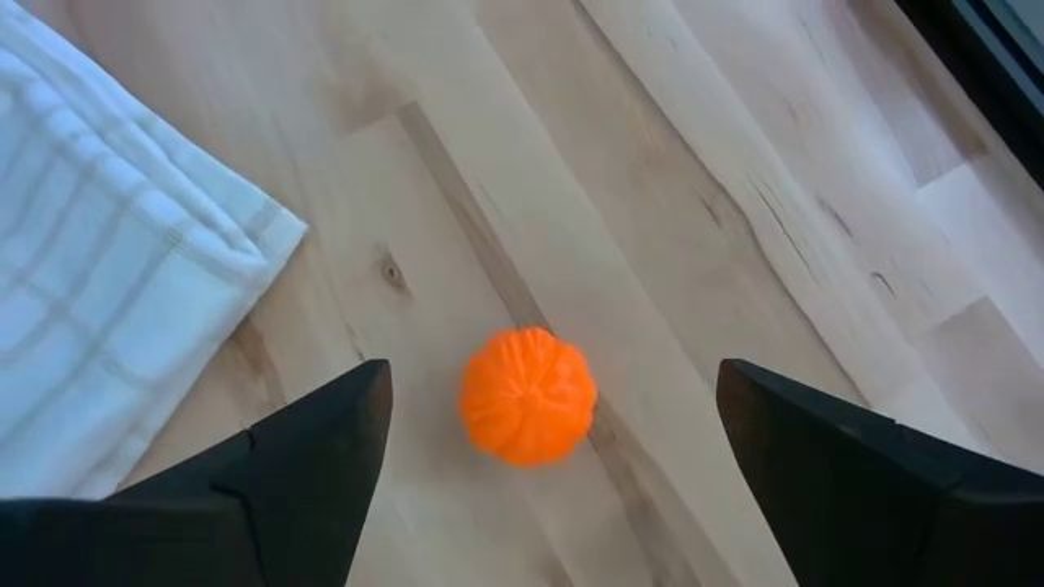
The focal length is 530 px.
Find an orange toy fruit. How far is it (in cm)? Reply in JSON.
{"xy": [526, 397], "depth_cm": 18.5}
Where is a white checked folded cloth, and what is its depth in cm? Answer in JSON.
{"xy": [113, 279], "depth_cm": 19.1}
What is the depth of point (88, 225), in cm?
19.7
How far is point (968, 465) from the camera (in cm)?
6.4
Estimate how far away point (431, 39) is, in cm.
25.1
